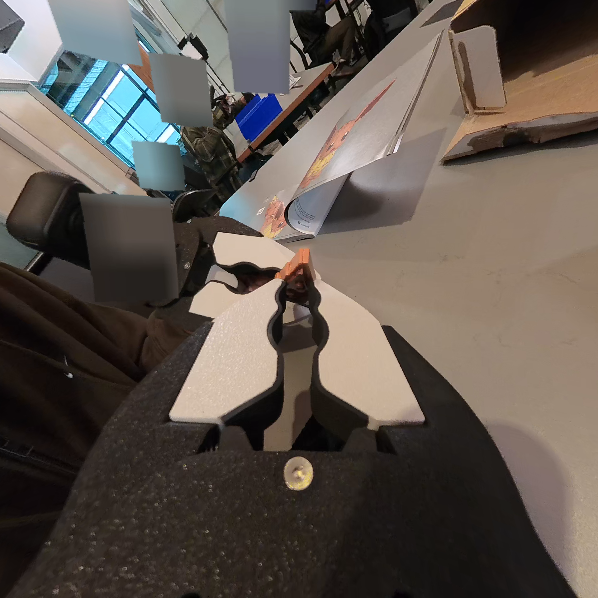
- the point at 554,209 observed depth (inches): 6
- measured distance the point at 466,389 to the point at 586,49 (inches): 11
- the point at 586,49 z-depth (inches): 8
- which farther the point at 560,372 or the point at 296,362: point at 296,362
- farther one between the point at 466,389 and the point at 573,133: point at 573,133
